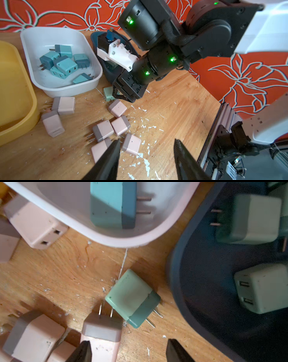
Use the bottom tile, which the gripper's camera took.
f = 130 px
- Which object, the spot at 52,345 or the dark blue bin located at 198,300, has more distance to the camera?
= dark blue bin located at 198,300
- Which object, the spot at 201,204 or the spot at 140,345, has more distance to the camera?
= spot at 140,345
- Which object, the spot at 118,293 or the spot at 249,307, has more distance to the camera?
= spot at 249,307
